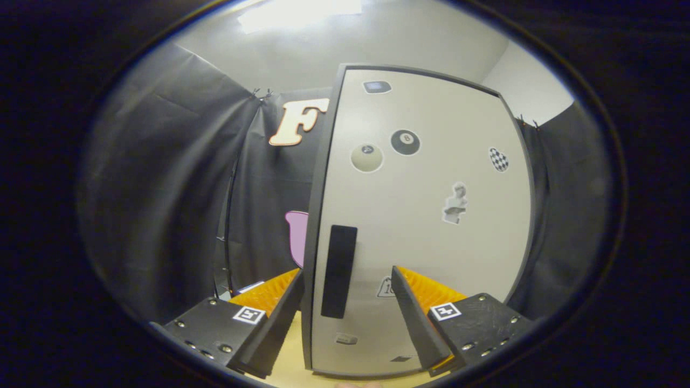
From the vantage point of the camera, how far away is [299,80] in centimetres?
67.3

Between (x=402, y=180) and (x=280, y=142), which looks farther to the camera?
(x=280, y=142)

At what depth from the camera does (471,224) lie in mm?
193

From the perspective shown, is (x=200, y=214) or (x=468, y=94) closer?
(x=468, y=94)

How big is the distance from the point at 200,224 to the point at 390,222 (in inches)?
32.39

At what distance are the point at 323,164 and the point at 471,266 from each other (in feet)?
0.85

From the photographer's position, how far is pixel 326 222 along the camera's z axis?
214 mm

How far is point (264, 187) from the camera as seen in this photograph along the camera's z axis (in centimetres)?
70.2

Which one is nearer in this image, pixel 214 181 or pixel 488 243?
pixel 488 243

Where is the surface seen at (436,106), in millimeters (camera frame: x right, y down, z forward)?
(140, -173, 219)

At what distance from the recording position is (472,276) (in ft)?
0.60

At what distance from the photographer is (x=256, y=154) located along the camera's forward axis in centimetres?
72.7

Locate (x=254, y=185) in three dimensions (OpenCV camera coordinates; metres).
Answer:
(-0.429, -0.083, 0.713)

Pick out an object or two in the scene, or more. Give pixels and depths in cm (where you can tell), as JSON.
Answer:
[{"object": "black ball sticker", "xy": [405, 141], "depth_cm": 21.6}, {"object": "bright light", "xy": [298, 12]}, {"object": "pale ball sticker", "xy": [367, 158], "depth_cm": 21.9}, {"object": "wall", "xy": [161, 189]}, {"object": "big pale cabinet door", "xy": [430, 216], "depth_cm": 20.1}, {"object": "little statue sticker", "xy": [455, 203], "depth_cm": 19.9}]

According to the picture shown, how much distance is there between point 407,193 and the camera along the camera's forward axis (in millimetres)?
208

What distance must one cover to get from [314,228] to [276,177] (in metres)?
0.57

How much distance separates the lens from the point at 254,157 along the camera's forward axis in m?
0.73

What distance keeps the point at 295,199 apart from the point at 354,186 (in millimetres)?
500
